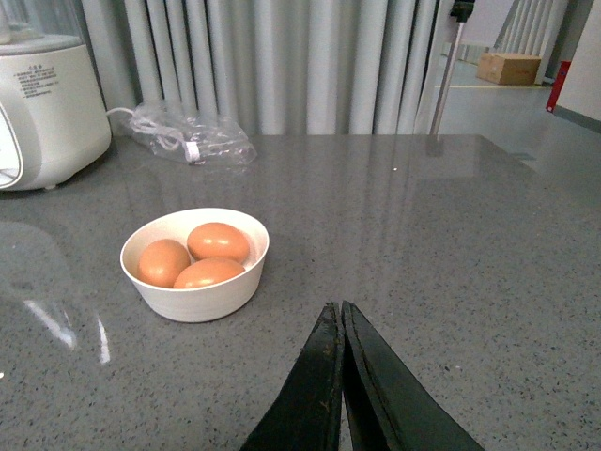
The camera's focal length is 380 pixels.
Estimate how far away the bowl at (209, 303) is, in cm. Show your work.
True size: about 11.1 cm
Edge pixels: (121, 264), (262, 264)
Apparent size = 262 - 121 = 141 px
Depth = focal length * true size / apparent size = 380 * 11.1 / 141 = 29.9 cm
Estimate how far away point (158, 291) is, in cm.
26.8
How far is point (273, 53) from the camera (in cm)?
66.0
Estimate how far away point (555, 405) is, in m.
0.24
